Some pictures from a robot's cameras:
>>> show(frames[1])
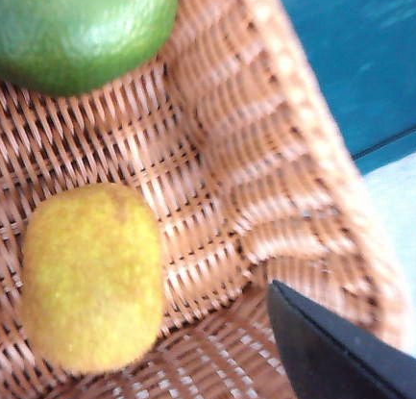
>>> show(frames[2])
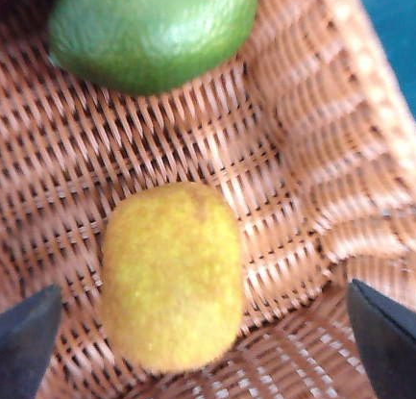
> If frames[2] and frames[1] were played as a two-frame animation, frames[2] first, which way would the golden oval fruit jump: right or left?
Left.
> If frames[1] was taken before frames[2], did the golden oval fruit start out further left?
Yes.
